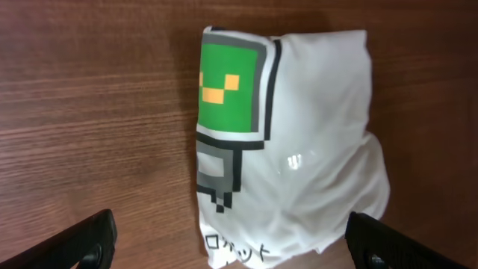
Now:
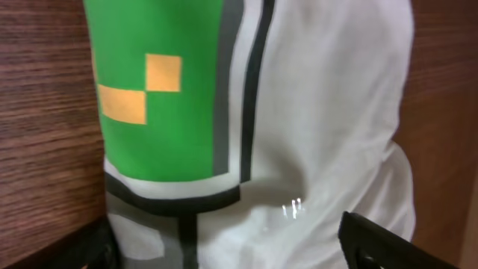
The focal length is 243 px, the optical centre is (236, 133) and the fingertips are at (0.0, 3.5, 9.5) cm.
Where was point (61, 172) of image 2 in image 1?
[175, 132]
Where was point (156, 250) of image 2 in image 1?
[219, 170]
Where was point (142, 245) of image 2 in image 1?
[213, 167]
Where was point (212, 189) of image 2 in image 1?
[250, 138]
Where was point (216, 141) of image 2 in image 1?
[253, 115]
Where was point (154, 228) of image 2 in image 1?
[221, 157]
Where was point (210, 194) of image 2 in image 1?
[248, 141]
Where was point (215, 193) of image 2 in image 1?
[251, 140]
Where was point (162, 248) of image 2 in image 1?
[223, 169]
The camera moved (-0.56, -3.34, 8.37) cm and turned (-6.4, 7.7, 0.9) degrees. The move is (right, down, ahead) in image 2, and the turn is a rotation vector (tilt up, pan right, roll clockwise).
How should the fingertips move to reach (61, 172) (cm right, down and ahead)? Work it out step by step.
In image 1: (175, 132)
Lens distortion: small
Without the rotation = (175, 132) rotated by (6.4, -7.7, -0.9) degrees = (138, 105)
Parallax in x = 138 − 61 = 77 px
Pixels from centre = 138 − 236 = -98 px
Depth = (focal length × move right − pixels from centre × move ahead) ÷ parallax = (243 × (-0.56) − (-98) × 8.37) ÷ 77 = (-136.08 − (-820.26)) ÷ 77 = 684.18 ÷ 77 = 8.9 cm
Right of the camera = (x − centre x) × depth ÷ focal length = (61 − 236) × 8.9 ÷ 243 = -6.4 cm
Down from the camera = (y − centre y) × depth ÷ focal length = (172 − 133) × 8.9 ÷ 243 = 1.4 cm
Offset = (right, down, depth) − fingertips = (-6.4, 1.4, 8.9) − (0.0, 3.5, 9.5) = (-6.4, -2.1, -0.6) cm
Between the fingers? no
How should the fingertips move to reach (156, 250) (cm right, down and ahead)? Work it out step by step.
In image 1: (219, 170)
Lens distortion: small
Without the rotation = (219, 170) rotated by (6.4, -7.7, -0.9) degrees = (186, 143)
Parallax in y = 143 − 250 = -107 px
Pixels from centre = 143 − 133 = 10 px
Depth = (focal length × move down − pixels from centre × move ahead) ÷ parallax = (243 × (-3.34) − 10 × 8.37) ÷ (-107) = (-811.62 − 83.7) ÷ (-107) = -895.32 ÷ (-107) = 8.4 cm
Right of the camera = (x − centre x) × depth ÷ focal length = (156 − 236) × 8.4 ÷ 243 = -2.8 cm
Down from the camera = (y − centre y) × depth ÷ focal length = (250 − 133) × 8.4 ÷ 243 = 4.0 cm
Offset = (right, down, depth) − fingertips = (-2.8, 4.0, 8.4) − (0.0, 3.5, 9.5) = (-2.8, 0.5, -1.1) cm
Between the fingers? maybe
